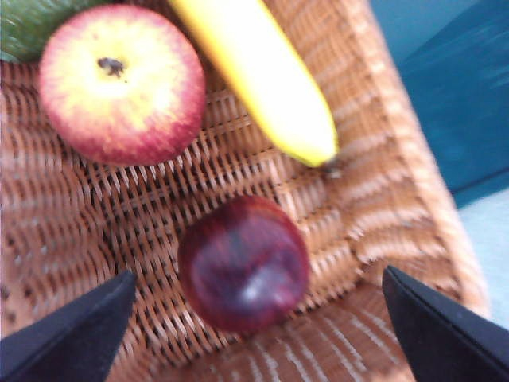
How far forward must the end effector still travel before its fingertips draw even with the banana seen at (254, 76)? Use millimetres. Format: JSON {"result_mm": 80}
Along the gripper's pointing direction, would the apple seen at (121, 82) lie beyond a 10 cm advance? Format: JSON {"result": false}
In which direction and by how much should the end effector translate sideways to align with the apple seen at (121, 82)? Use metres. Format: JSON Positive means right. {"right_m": -0.056}
